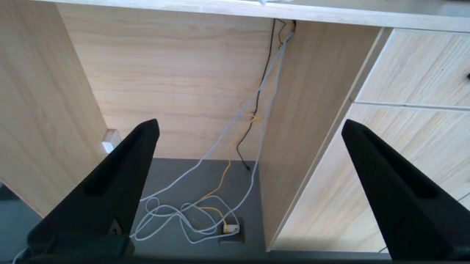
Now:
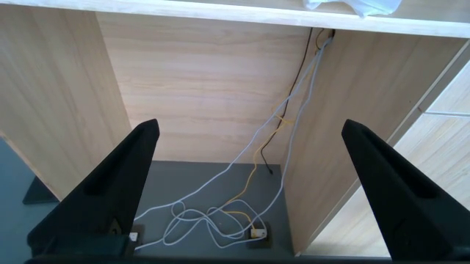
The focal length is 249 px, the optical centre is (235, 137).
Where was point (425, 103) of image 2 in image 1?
[354, 93]
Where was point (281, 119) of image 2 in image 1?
[253, 115]
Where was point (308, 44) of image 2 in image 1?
[272, 39]
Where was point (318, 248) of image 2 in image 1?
[285, 243]
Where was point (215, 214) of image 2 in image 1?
[188, 210]
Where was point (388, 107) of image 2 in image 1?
[330, 98]
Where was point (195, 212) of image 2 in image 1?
[169, 208]
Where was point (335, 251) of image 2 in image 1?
[303, 245]
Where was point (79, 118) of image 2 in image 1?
[38, 112]
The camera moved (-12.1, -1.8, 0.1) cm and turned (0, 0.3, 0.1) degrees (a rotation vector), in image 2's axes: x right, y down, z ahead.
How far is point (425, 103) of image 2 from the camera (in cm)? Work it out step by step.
Same point in image 1: (354, 93)
Lens distortion: small
Corrected for the turn = (354, 93) rotated by (0, -0.3, -0.1) degrees = (352, 93)
Disparity in x = 352 − 425 = -73 px
Pixels from centre = 352 − 235 = 117 px
Depth = (focal length × move right − pixels from centre × move ahead) / disparity = (249 × (-12.1) − 117 × 0.1) / (-73) = (-3012.9 − 11.7) / (-73) = -3024.6 / (-73) = 41.4 cm
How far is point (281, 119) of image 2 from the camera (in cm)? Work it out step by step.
Same point in image 1: (253, 115)
Lens distortion: small
Corrected for the turn = (253, 115) rotated by (0, -0.3, -0.1) degrees = (252, 115)
Disparity in x = 252 − 281 = -29 px
Pixels from centre = 252 − 235 = 17 px
Depth = (focal length × move right − pixels from centre × move ahead) / disparity = (249 × (-12.1) − 17 × 0.1) / (-29) = (-3012.9 − 1.7) / (-29) = -3014.6 / (-29) = 104.0 cm
